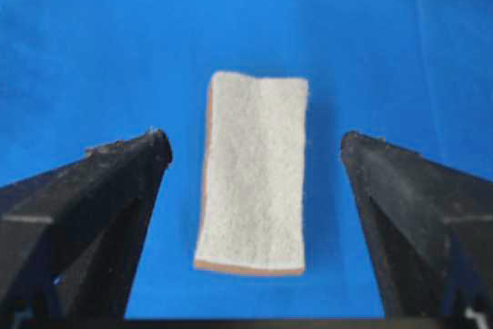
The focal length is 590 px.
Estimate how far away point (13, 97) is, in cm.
34.9
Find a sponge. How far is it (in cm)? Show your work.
Location: (252, 233)
Edges: (248, 275), (264, 79)
Size in pixels = sqrt((264 - 248)^2 + (275 - 79)^2) = 197 px
Physical size ≈ 11.0 cm
Depth = focal length * physical size / size in pixels = 590 * 11.0 / 197 = 32.9 cm
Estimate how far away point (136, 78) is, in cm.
36.0
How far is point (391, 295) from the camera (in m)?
0.125
